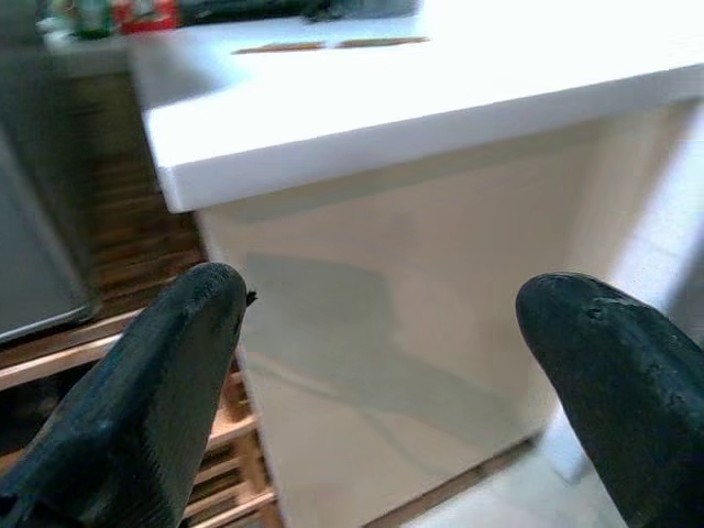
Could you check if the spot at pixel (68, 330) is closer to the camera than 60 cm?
Yep

